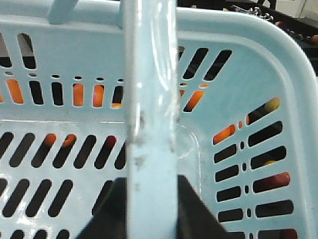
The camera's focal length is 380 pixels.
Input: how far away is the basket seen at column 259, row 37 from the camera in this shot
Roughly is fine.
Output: The basket seen at column 259, row 37 appears at a camera distance of 241 mm.
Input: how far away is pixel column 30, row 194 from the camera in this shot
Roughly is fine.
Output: Pixel column 30, row 194 appears at a camera distance of 317 mm.
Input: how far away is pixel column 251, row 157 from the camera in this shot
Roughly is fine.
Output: Pixel column 251, row 157 appears at a camera distance of 283 mm.
